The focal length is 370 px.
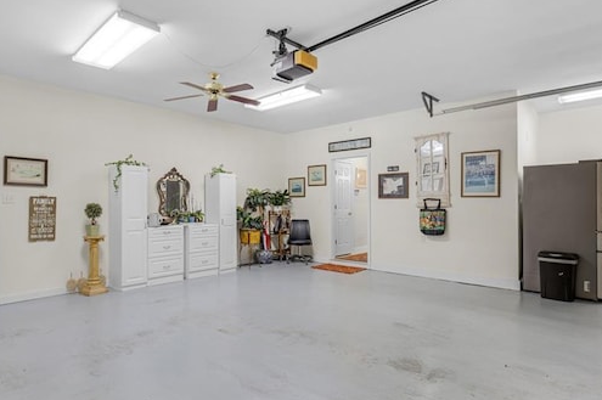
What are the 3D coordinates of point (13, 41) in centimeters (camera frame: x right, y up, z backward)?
(-288, 158, -345)

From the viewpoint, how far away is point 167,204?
612cm

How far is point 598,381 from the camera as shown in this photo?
274 cm

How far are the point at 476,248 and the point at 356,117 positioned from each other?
307 cm

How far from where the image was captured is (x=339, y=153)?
7.59m

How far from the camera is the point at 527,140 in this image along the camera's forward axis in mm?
6202

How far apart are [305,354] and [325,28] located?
2.90 meters

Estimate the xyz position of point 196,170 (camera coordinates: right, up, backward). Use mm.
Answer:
(-1950, 537, -6625)

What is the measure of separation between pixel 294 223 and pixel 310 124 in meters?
2.09

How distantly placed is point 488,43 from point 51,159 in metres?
5.52

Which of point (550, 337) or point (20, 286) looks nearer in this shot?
point (550, 337)

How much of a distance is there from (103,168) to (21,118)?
1.21 metres

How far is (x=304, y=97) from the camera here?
5.51m

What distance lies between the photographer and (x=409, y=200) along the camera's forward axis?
6649 mm

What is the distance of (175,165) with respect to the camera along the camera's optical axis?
20.7ft

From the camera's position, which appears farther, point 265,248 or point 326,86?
point 265,248

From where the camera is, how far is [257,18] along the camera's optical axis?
3194mm

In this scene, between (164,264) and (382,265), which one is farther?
(382,265)

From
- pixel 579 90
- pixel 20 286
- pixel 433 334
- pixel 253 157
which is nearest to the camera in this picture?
pixel 433 334

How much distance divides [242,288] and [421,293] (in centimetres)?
253

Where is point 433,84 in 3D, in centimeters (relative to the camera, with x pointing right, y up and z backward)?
(180, 159, -524)

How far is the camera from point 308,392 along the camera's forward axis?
7.96ft

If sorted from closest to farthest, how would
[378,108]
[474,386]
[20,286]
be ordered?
[474,386] → [20,286] → [378,108]
